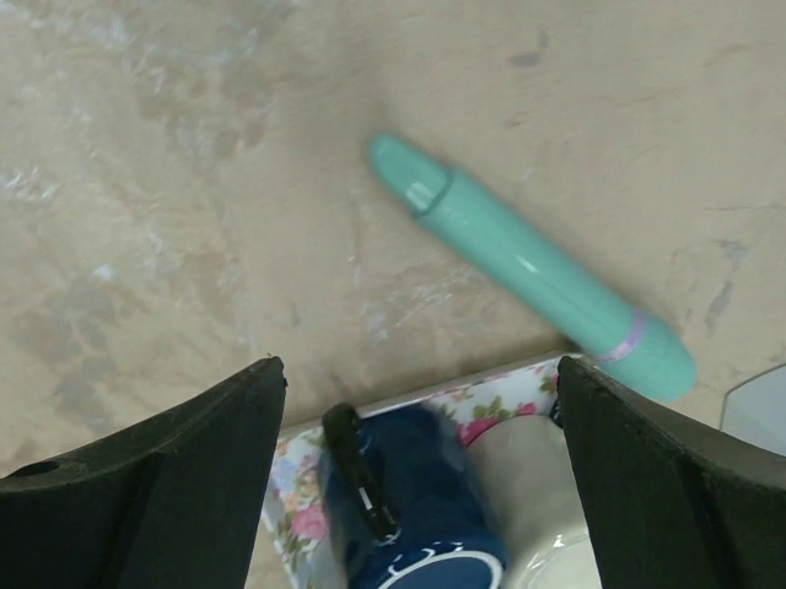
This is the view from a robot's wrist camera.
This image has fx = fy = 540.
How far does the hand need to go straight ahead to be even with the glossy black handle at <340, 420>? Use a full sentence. The remaining forward travel before the fingers are even with the glossy black handle at <340, 420> is 5.6 centimeters.
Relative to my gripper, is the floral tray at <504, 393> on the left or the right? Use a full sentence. To center on the floral tray at <504, 393>, the arm must translate right.
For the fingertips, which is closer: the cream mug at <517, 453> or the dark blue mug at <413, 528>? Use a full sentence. Measured against the cream mug at <517, 453> and the dark blue mug at <413, 528>, the gripper tips sit closer to the dark blue mug.
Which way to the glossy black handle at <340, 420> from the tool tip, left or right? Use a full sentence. The lateral correction needed for the glossy black handle at <340, 420> is to the left.
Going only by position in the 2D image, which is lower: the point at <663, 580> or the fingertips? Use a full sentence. In the 2D image, the point at <663, 580> appears lower than the fingertips.
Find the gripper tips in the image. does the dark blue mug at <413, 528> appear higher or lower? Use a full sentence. The dark blue mug at <413, 528> is lower in the image.
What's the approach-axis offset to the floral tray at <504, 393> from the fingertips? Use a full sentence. Along the tool axis, the floral tray at <504, 393> sits beyond the tool tip by 10.2 centimeters.
